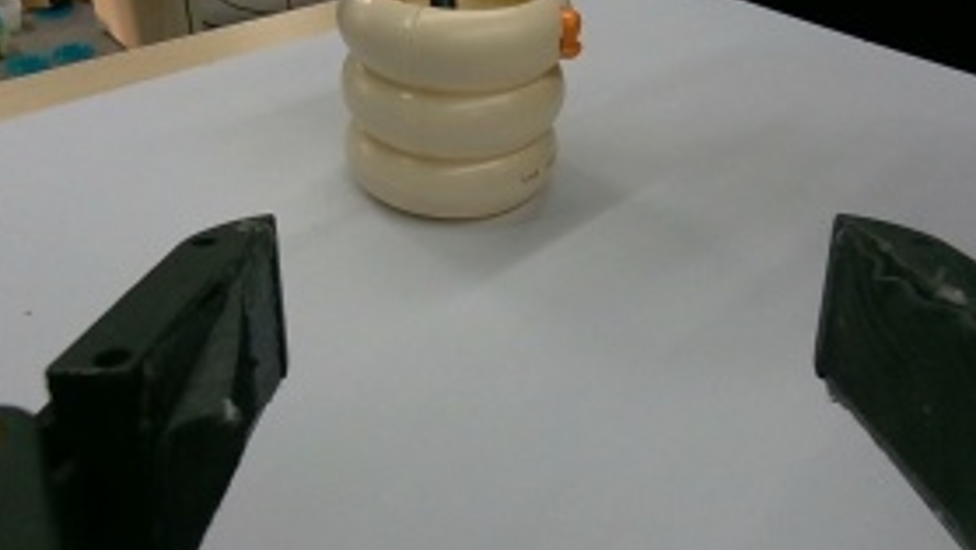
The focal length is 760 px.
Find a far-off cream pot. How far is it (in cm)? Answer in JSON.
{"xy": [453, 78], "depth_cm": 30.2}
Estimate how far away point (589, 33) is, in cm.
55.5
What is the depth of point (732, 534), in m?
0.227
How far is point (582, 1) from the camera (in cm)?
61.2
